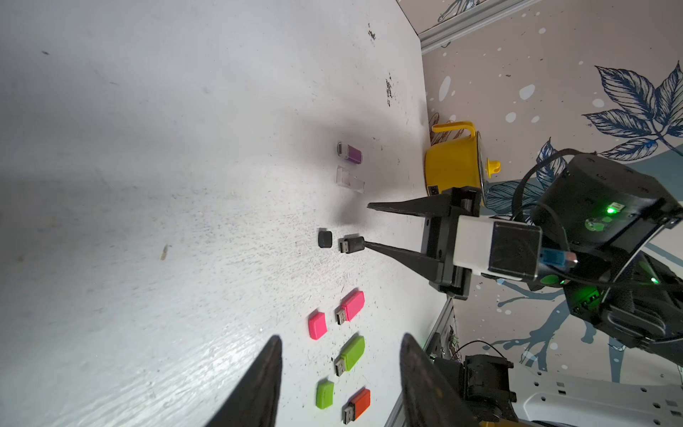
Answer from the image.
Relative to my gripper, is the black cap on the left or the right? left
Relative to my gripper, is the black USB drive on the left or the right? right
How much further along its pointing direction must the tool tip go to reach the level of the black cap, in mm? 151
Estimate the distance between the camera and the black USB drive. Report lengths in mm. 295
